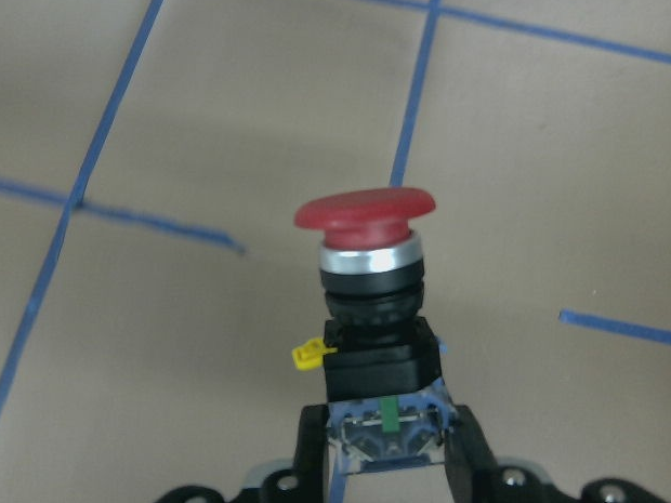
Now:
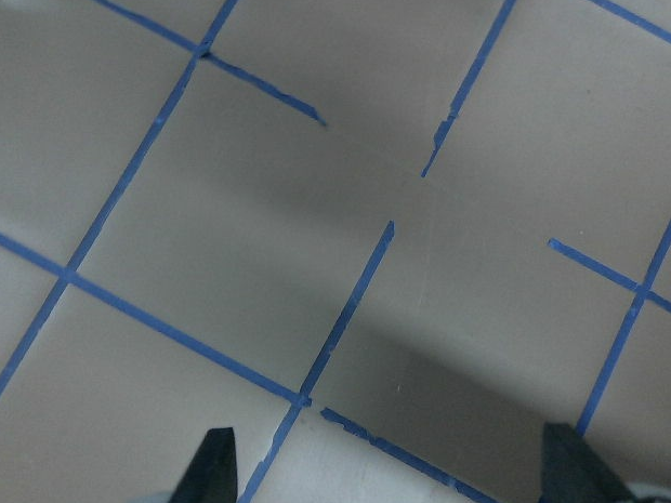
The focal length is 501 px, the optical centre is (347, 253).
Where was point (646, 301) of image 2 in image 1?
out of view
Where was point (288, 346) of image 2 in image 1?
out of view
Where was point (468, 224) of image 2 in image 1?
[454, 322]
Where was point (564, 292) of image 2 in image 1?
[601, 374]
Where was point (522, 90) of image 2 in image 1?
[467, 145]
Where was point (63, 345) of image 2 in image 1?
out of view
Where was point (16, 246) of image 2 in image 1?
out of view
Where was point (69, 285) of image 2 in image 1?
out of view
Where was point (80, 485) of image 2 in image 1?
out of view
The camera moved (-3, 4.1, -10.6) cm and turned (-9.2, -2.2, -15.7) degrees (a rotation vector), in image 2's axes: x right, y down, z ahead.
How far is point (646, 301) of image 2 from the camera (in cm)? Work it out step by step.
Match in image 1: out of view, so can't triangulate
Estimated depth ≈ 48.1 cm
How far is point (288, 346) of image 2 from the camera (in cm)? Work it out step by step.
Match in image 1: out of view, so can't triangulate
Estimated depth ≈ 45.9 cm
